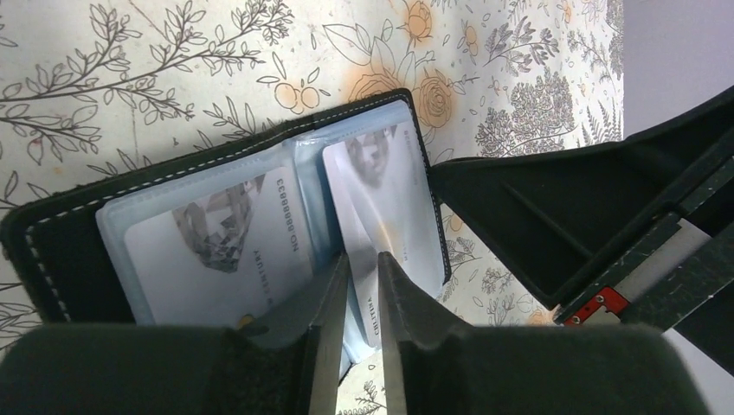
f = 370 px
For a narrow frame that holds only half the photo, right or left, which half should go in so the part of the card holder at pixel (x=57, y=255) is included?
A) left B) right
A
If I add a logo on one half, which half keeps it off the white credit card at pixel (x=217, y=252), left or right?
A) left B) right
B
